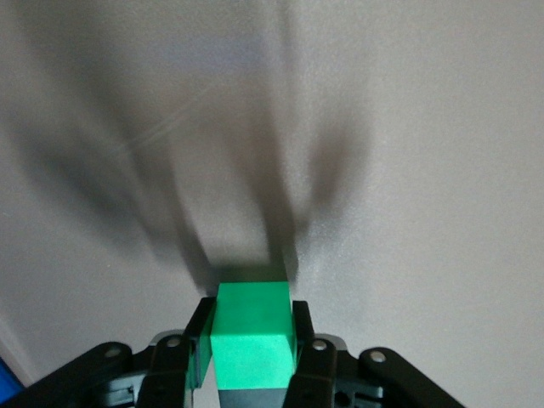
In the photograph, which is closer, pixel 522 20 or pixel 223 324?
pixel 522 20

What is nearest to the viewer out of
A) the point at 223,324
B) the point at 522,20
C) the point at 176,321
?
the point at 522,20

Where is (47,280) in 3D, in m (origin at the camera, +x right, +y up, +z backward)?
(-0.107, -0.034, -0.153)

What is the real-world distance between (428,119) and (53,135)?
13.7cm

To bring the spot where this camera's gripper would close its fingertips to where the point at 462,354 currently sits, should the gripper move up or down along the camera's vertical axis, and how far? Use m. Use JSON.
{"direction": "down", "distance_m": 0.020}

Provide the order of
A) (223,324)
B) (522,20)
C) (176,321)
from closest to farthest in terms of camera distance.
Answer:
(522,20) < (223,324) < (176,321)

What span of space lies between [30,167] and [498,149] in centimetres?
17.9

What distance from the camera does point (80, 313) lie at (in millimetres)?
164

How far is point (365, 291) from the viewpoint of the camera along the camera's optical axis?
0.16 meters

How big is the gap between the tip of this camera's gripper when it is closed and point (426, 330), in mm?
91

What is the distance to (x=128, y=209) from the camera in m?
0.14

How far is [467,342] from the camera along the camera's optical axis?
0.586 ft

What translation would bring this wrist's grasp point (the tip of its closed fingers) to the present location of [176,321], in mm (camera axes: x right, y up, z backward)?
(-40, 4, -5)

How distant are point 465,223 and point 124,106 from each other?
0.472 ft

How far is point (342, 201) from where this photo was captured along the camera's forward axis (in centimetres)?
13.5

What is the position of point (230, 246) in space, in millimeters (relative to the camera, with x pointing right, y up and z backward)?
(-19, -17, -146)

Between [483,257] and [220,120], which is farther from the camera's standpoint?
[483,257]

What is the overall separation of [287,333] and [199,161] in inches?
3.04

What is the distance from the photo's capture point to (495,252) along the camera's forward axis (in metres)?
0.15

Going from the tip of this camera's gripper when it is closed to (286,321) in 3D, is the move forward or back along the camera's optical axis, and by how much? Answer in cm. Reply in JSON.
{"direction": "back", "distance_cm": 2.5}

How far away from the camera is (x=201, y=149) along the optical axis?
12.3 cm

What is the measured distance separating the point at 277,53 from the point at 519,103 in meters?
0.09

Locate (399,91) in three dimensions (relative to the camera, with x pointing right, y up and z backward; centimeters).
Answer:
(4.3, 4.0, -11.4)

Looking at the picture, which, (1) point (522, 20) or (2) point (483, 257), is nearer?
(1) point (522, 20)

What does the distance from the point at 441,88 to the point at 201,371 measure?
0.453 ft

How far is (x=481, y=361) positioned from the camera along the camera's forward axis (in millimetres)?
186

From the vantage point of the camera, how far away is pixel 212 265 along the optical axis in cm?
15.1
